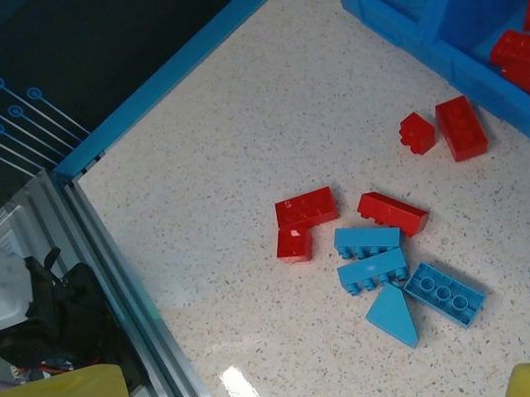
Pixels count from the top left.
Prompt: Would shifting the gripper slightly leftward, as seen by the camera, bring it nearer to the light blue brick at [360, 243]?
Response: no

Prompt: For the part of the blue bin at [451, 34] to be kept by the crop, which half of the frame should be trimmed off, right or left?
Response: left

